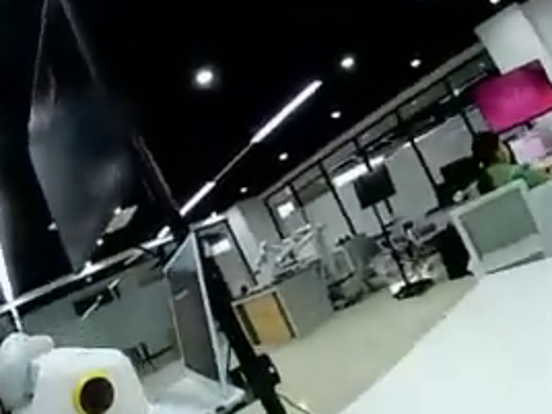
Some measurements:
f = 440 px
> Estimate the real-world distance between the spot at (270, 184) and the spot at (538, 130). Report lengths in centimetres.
384.7 cm.
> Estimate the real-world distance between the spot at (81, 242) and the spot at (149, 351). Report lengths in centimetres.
471.4 cm.
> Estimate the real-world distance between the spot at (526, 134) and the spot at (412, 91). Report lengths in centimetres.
302.4 cm.
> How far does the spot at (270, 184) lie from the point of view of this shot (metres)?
6.004 m.
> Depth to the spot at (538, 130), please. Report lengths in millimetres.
2716 mm.
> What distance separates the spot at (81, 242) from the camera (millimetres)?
828 mm.
